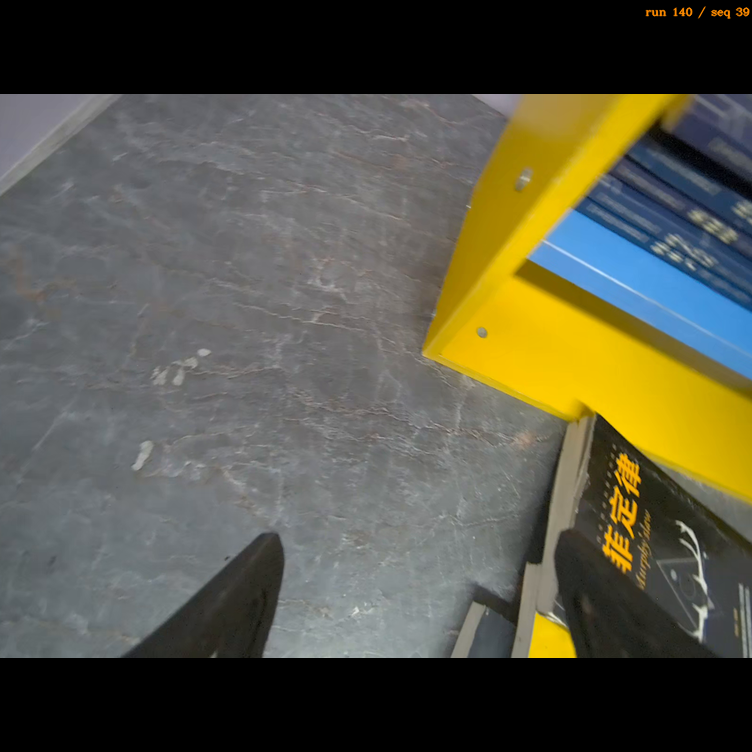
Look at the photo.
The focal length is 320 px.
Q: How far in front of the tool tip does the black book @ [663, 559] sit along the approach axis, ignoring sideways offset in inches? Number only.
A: 3.7
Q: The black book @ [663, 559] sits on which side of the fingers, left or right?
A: right
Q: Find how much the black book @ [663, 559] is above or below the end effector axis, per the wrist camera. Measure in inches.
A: down 5.6
